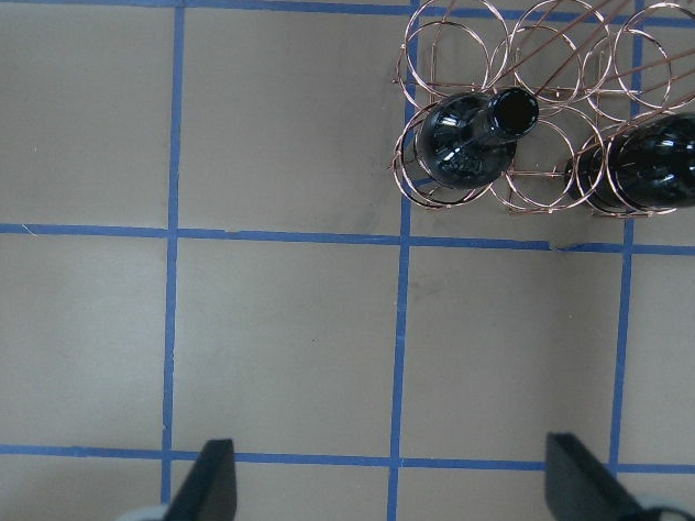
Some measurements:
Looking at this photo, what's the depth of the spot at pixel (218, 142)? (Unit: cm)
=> 53.3 centimeters
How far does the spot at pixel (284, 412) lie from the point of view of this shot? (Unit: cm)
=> 54.8 centimeters
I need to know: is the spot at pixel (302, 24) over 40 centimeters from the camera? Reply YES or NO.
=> YES
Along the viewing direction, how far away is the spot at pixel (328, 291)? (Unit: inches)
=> 21.3 inches
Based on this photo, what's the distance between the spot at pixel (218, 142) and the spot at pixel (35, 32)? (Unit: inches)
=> 8.7 inches
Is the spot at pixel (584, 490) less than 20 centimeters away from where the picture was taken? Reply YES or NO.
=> YES
